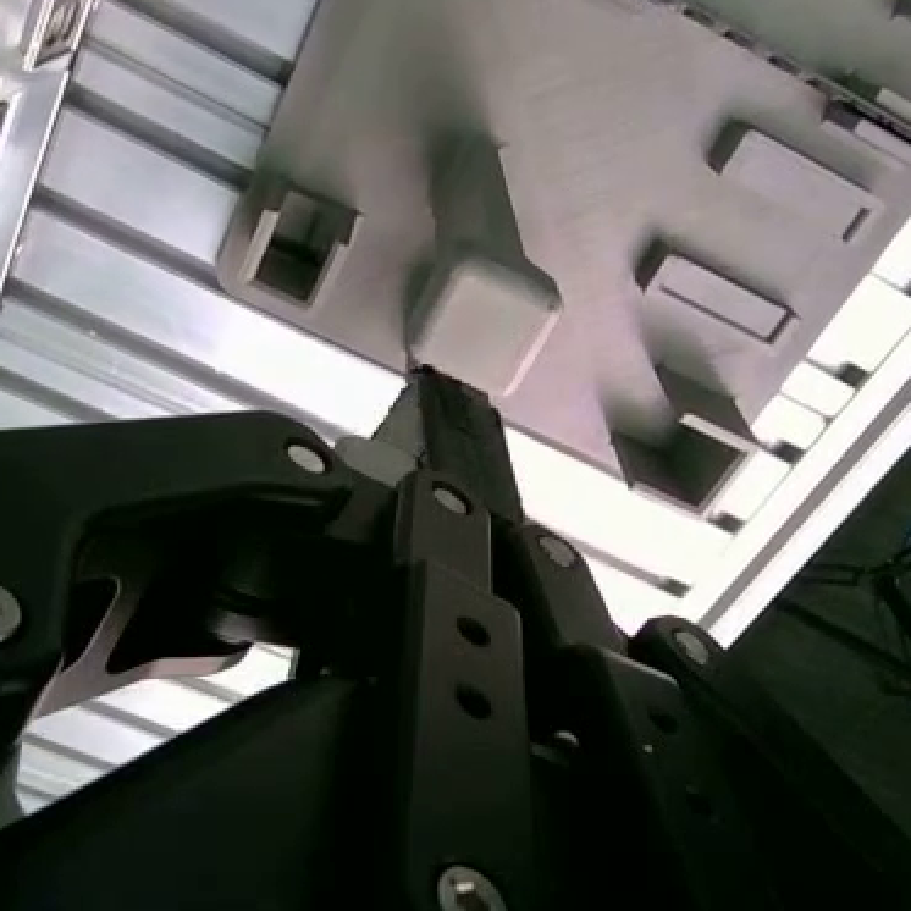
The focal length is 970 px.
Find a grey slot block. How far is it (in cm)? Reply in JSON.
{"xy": [751, 159], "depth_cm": 32.3}
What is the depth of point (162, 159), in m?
0.35
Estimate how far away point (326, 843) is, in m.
0.07
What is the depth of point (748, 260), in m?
0.35
